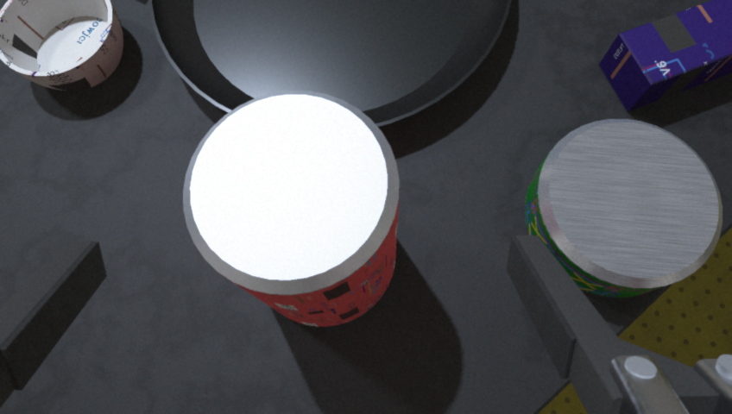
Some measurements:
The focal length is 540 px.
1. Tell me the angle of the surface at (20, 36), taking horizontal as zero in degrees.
75
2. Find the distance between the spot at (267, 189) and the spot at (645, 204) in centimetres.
17.7
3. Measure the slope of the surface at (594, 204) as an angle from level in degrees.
0
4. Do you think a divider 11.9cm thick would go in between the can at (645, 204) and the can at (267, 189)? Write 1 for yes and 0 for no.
0
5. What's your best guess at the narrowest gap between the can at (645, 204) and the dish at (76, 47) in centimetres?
24.4
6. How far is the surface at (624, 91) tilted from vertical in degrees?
0
